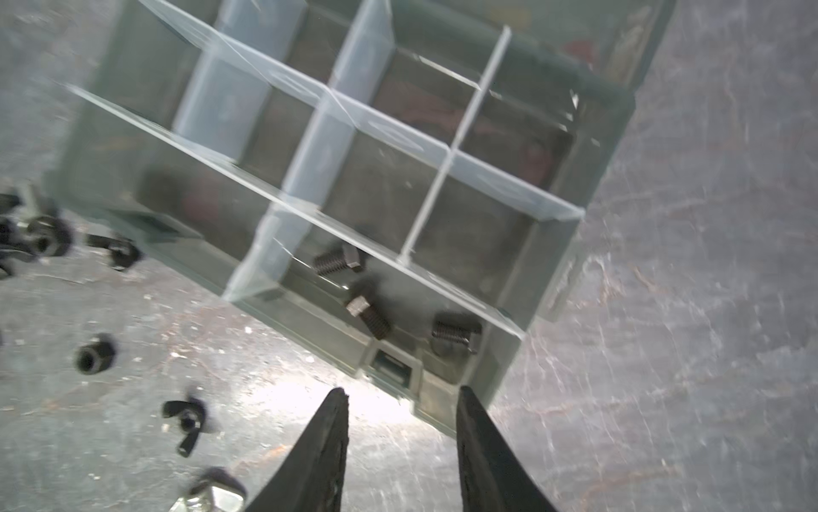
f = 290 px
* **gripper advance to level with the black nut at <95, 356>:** 98 mm
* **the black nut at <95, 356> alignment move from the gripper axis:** 238 mm to the left, 81 mm down
